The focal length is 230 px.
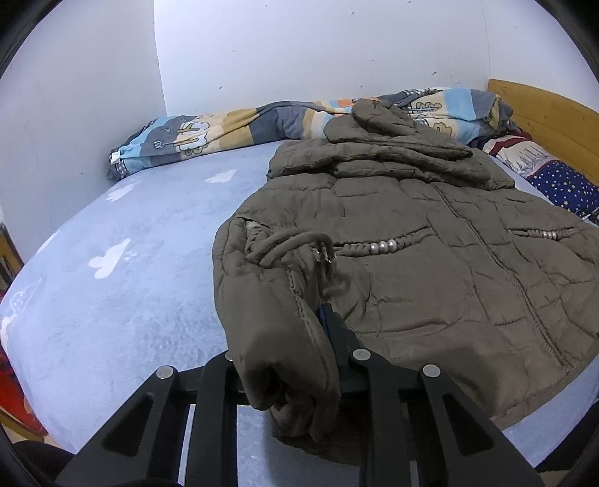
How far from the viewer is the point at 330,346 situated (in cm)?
7.7

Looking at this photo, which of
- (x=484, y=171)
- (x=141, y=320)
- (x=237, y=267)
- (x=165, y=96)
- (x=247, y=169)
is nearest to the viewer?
(x=237, y=267)

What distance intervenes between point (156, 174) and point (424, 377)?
79.9 centimetres

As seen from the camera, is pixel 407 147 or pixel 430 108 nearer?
pixel 407 147

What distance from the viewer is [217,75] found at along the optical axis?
901 millimetres

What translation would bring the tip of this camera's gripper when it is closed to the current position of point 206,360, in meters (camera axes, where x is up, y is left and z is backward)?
(-0.049, 0.070, -0.022)

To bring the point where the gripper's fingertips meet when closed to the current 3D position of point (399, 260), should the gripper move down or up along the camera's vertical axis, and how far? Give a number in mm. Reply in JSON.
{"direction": "up", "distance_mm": 27}

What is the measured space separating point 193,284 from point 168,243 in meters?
0.11

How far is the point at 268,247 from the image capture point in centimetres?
11.1

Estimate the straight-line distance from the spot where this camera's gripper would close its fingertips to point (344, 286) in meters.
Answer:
0.05

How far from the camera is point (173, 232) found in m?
0.31

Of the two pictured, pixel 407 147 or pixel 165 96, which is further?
pixel 165 96

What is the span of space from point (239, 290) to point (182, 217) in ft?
1.02

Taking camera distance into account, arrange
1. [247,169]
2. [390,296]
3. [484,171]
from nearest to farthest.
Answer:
[390,296] < [484,171] < [247,169]

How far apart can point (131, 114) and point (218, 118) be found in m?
0.49

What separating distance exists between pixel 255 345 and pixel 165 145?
2.763 ft

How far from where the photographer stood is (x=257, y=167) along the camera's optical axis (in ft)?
1.66

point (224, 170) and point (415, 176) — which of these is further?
point (224, 170)

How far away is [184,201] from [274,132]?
1.468ft

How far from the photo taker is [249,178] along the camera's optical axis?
446mm

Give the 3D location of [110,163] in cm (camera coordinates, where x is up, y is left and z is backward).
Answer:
(34.4, 74.1, -63.6)

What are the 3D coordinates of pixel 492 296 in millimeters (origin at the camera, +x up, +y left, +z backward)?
(-37, -159, -136)

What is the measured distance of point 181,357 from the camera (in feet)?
0.50

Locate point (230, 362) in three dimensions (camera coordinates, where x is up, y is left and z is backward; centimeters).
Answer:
(-4.0, 2.4, -7.3)

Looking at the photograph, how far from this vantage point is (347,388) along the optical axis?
0.07 m

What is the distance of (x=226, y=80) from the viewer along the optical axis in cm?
92.1

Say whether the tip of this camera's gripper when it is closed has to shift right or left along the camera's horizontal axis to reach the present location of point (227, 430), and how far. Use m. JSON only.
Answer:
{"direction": "left", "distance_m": 0.019}
